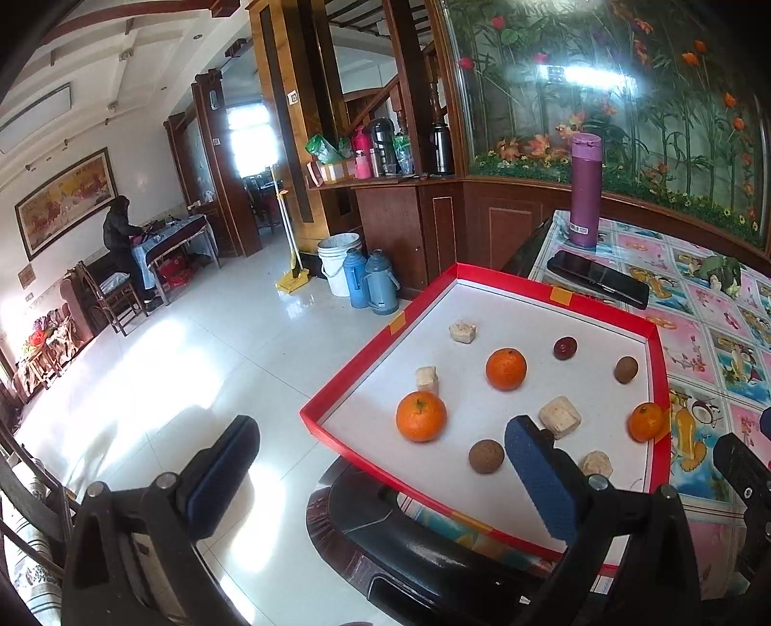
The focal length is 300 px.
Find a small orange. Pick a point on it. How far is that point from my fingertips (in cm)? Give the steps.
Where the fingertips would meet: at (380, 408), depth ≈ 13.1 cm
Small orange: at (421, 413), depth ≈ 18.7 cm
Forward = object depth − fingertip depth = 18.7 − 13.1 = 5.6 cm
Right of the fingertips ≈ 2.7 cm
Down from the fingertips ≈ 1.9 cm
Straight-line distance = √(forward² + right² + down²) = √(5.6² + 2.7² + 1.9²) = 6.5 cm
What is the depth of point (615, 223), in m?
0.500
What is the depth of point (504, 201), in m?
1.271
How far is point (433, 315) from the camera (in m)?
0.319
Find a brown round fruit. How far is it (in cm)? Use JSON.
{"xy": [485, 455], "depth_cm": 16.9}
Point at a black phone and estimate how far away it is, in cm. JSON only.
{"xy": [579, 270], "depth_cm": 36.4}
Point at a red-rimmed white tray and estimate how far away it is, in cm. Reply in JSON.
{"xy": [520, 314], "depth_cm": 30.5}
